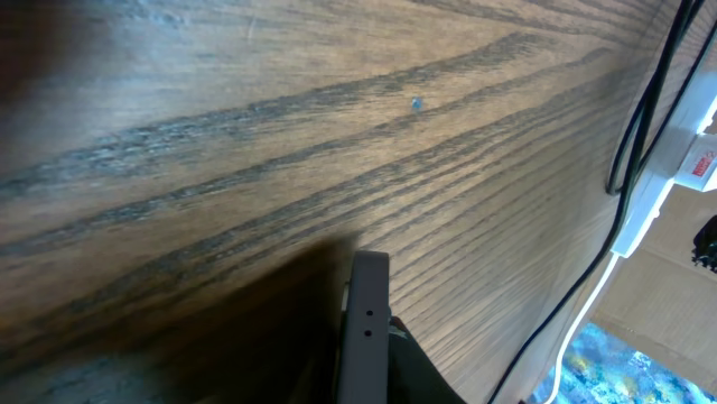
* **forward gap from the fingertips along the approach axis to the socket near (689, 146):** 10.5in
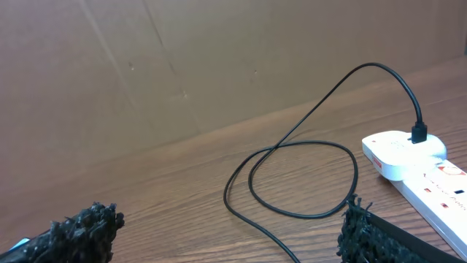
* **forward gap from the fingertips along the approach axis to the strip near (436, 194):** 5.0in
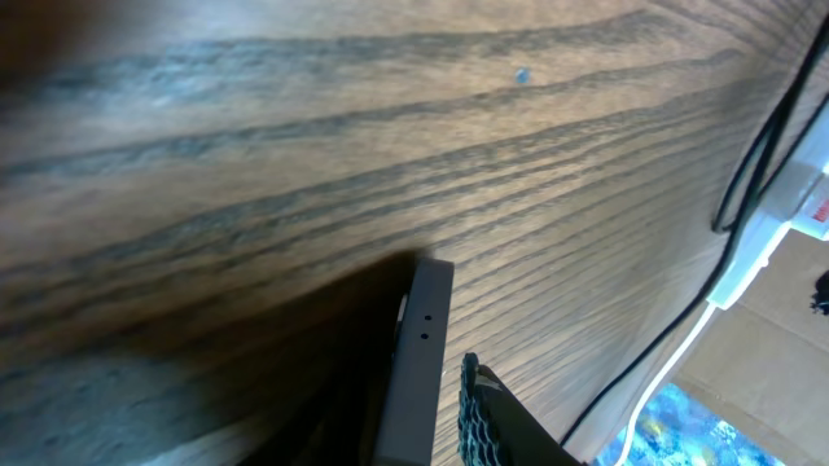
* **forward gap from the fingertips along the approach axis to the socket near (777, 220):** 10.3in
